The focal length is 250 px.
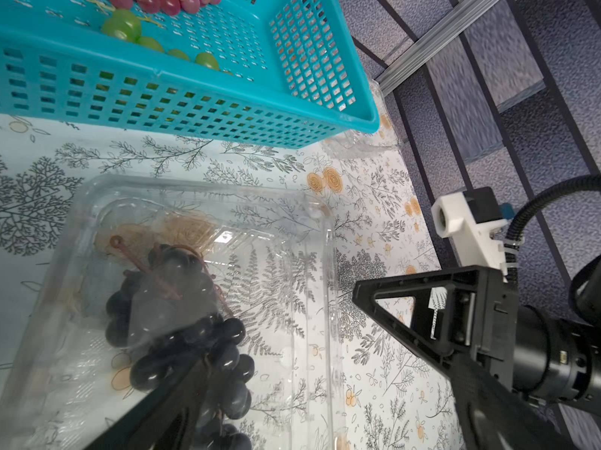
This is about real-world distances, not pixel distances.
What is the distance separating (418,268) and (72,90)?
479mm

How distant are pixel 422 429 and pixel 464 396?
33.7 cm

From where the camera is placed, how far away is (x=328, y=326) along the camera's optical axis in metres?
0.282

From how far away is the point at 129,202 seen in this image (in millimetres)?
202

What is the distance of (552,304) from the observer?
431mm

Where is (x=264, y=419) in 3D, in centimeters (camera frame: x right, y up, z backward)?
(-2.8, -14.8, -21.1)

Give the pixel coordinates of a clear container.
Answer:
(327,273)

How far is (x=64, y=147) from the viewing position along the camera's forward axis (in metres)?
0.189

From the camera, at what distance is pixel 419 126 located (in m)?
0.608

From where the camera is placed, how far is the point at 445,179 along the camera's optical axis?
56.6 cm

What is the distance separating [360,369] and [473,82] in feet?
1.927

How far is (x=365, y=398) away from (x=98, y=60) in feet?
1.118

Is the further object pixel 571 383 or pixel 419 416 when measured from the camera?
pixel 419 416

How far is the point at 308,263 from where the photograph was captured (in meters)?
0.292

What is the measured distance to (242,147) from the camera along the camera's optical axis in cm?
28.5

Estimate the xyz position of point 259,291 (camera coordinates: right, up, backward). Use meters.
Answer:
(-0.037, -0.059, -0.243)

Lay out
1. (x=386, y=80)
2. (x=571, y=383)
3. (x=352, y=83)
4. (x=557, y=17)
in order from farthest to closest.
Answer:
1. (x=386, y=80)
2. (x=557, y=17)
3. (x=352, y=83)
4. (x=571, y=383)

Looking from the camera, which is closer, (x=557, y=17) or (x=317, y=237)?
(x=317, y=237)
